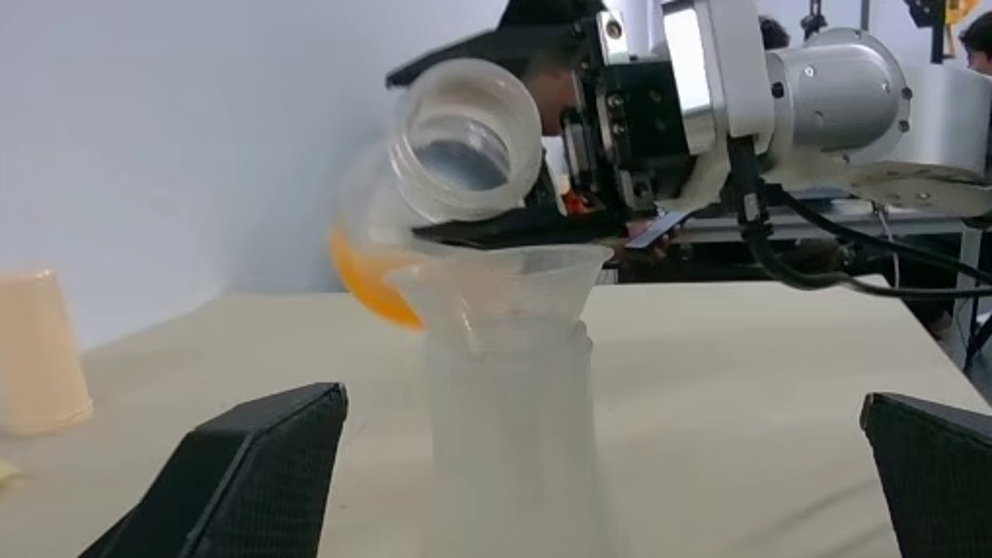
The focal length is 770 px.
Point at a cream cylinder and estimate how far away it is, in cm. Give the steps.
Pixel: (20, 305)
Edge pixels: (13, 274), (51, 430)
Size in the image = √((51 - 13)² + (430 - 274)²) = 161 px
True size ≈ 10.8 cm
Depth = focal length × true size / size in the image = 770 × 10.8 / 161 = 51.7 cm
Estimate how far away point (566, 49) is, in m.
0.266
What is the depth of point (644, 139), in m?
0.261
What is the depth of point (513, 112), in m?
0.255
